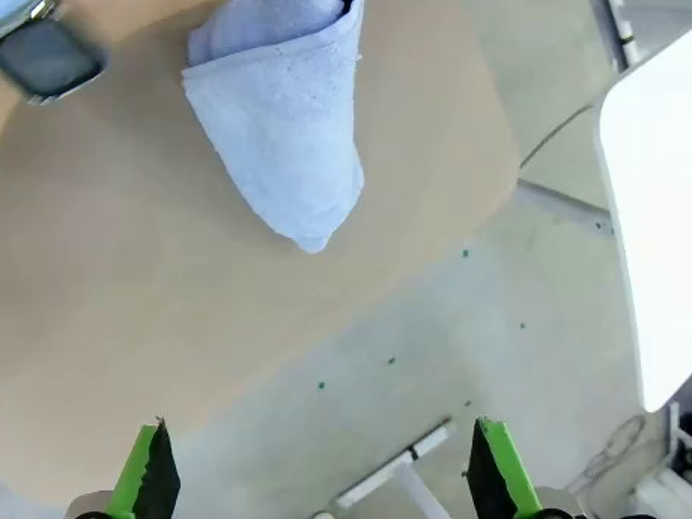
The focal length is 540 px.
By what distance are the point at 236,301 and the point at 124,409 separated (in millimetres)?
143

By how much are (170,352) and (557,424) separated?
220.4cm

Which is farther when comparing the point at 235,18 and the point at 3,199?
the point at 3,199

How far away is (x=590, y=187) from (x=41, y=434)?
187.6cm

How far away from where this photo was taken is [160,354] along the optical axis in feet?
1.448

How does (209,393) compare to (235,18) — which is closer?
(235,18)

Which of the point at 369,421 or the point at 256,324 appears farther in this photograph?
the point at 369,421

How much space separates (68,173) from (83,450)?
254 mm

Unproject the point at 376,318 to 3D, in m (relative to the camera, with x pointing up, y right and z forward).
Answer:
(-0.180, 0.095, 1.676)

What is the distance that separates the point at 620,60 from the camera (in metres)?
1.701

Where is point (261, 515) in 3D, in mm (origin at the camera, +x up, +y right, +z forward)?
(-894, -293, 1760)

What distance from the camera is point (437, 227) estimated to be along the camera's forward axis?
506 millimetres

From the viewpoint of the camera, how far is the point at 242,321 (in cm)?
46.1

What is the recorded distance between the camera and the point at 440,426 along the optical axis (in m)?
1.933

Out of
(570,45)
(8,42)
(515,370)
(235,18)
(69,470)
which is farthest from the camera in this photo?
(515,370)

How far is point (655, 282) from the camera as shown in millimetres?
697

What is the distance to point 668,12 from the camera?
65.76 inches

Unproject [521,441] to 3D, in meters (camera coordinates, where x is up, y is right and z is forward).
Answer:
(-0.772, 0.753, 2.175)

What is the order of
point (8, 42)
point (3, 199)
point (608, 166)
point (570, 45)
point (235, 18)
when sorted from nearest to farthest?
point (8, 42) → point (235, 18) → point (3, 199) → point (608, 166) → point (570, 45)

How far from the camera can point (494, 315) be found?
1.863m

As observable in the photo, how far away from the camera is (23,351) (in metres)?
0.392

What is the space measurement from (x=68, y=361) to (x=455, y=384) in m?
1.646

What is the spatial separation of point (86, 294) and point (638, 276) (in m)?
0.662
